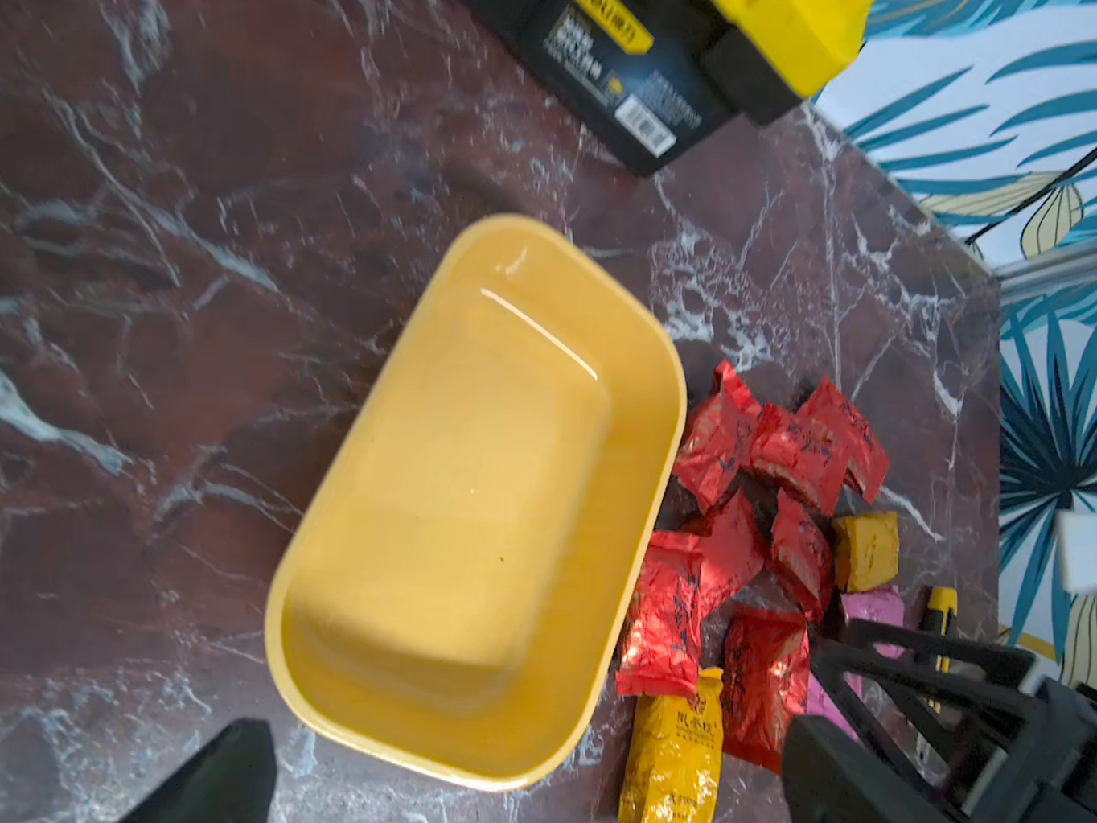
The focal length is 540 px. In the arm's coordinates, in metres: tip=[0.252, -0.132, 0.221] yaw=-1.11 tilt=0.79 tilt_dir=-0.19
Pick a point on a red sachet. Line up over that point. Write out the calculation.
Red sachet: at (766, 674)
Spot straight below the gripper: (310, 593)
Error right in the image ≈ 0.290 m
Error up in the image ≈ -0.067 m
Image right, in the arm's axes = (cos(yaw), sin(yaw)) = (cos(-1.11), sin(-1.11)) = (0.445, -0.896)
Image up, in the arm's axes = (-sin(yaw), cos(yaw)) = (0.896, 0.445)
Move = error right · image right + error up · image up = 0.290 · (0.445, -0.896) + (-0.067) · (0.896, 0.445) = (0.069, -0.290) m
New position = tip + move = (0.252, -0.132) + (0.069, -0.290) = (0.321, -0.422) m
Distance to move = √(0.069² + (-0.290)²) = 0.298 m
Lined up before the move (within 0.02 m)? 0.298 ≥ 0.02, so no
